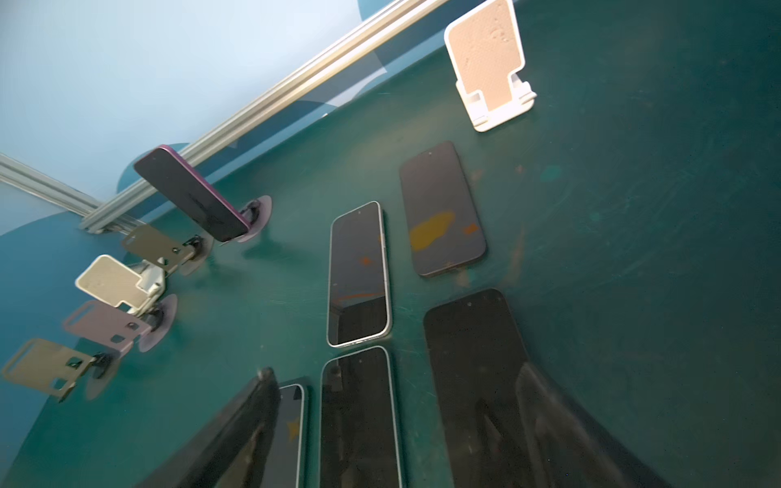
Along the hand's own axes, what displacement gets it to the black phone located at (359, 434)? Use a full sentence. In the end effector's own frame, reaching the black phone located at (359, 434) takes a move of 25 mm left, 147 mm down and 61 mm forward.
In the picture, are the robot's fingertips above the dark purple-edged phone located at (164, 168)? No.
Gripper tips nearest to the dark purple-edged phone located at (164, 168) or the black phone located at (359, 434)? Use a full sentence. Of the dark purple-edged phone located at (164, 168) and the black phone located at (359, 434), the one closer to the gripper's fingertips is the black phone.
